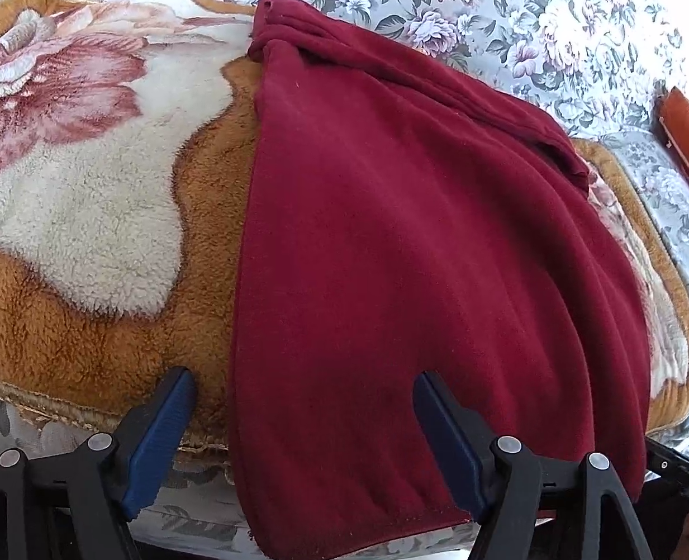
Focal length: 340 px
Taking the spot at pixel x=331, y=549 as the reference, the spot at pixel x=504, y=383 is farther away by 39 millimeters.
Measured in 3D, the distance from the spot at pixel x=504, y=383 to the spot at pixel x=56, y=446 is 191 millimeters.
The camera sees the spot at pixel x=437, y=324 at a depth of 127 millimeters.
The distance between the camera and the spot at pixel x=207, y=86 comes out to 186 millimeters.
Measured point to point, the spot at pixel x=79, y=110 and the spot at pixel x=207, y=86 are 84 millimeters apart.
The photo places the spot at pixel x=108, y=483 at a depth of 52 millimeters.
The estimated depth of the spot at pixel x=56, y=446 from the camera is 92 millimeters.
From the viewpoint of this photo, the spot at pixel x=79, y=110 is 135 millimeters away.
